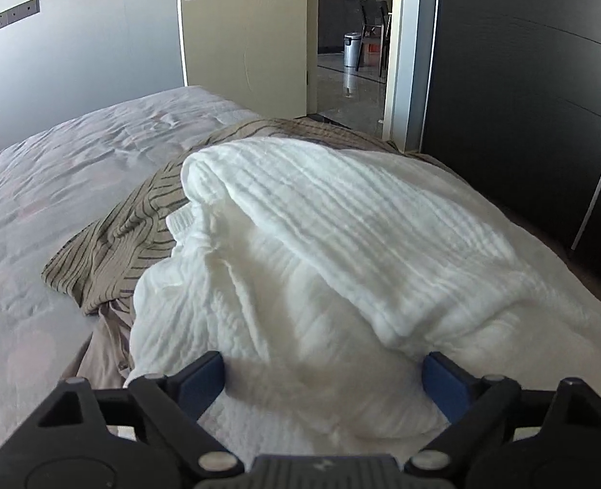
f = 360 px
* **dark wardrobe (x, y):** (549, 90)
* **farther of pixel (58, 90) and the open door:** The open door
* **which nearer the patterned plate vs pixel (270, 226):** Not found
